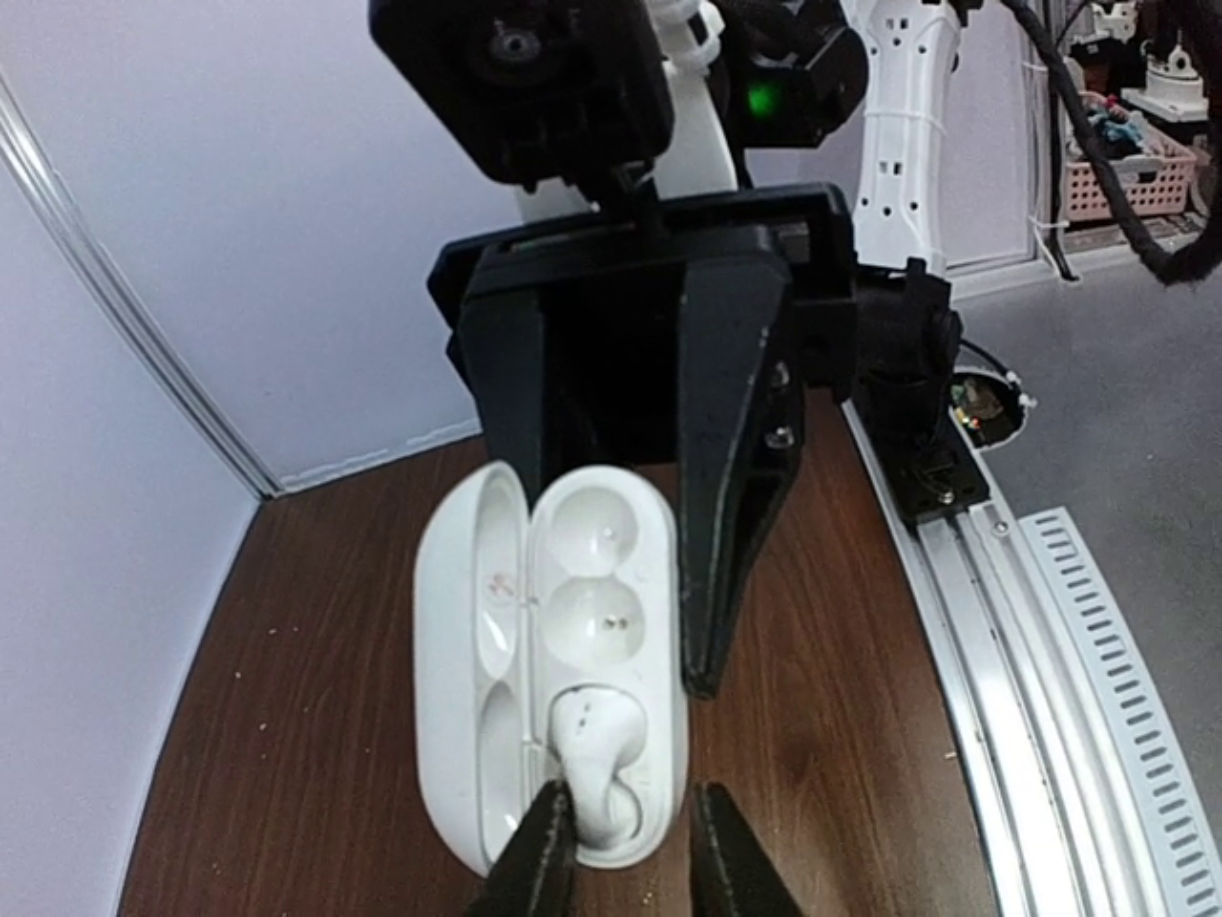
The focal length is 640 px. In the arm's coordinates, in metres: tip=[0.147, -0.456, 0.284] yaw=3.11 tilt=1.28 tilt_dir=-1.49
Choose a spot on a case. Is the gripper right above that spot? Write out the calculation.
Case: at (548, 602)
Going straight down, the gripper lands at: (634, 811)
Error right in the picture ≈ -0.006 m
Error up in the picture ≈ 0.027 m
Picture right, in the arm's axes = (cos(yaw), sin(yaw)) = (cos(3.11), sin(3.11)) = (-1.000, 0.032)
Picture up, in the arm's axes = (-sin(yaw), cos(yaw)) = (-0.032, -1.000)
Move = error right * picture right + error up * picture up = -0.006 * (-1.000, 0.032) + 0.027 * (-0.032, -1.000) = (0.005, -0.027) m
Target = tip + move = (0.147, -0.456) + (0.005, -0.027) = (0.152, -0.483) m
Length of the move = sqrt(0.005^2 + (-0.027)^2) = 0.027 m
Lined up (within 0.02 m)? 0.027 >= 0.02, so no
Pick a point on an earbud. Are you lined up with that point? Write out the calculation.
Earbud: at (596, 734)
Going straight down, the gripper lands at: (634, 811)
Error right in the picture ≈ 0.000 m
Error up in the picture ≈ 0.008 m
Picture right, in the arm's axes = (cos(yaw), sin(yaw)) = (cos(3.11), sin(3.11)) = (-1.000, 0.032)
Picture up, in the arm's axes = (-sin(yaw), cos(yaw)) = (-0.032, -1.000)
Move = error right * picture right + error up * picture up = 0.000 * (-1.000, 0.032) + 0.008 * (-0.032, -1.000) = (0.000, -0.008) m
Target = tip + move = (0.147, -0.456) + (0.000, -0.008) = (0.147, -0.464) m
Length of the move = sqrt(0.000^2 + (-0.008)^2) = 0.008 m
Lined up (within 0.02 m)? 0.008 < 0.02, so yes
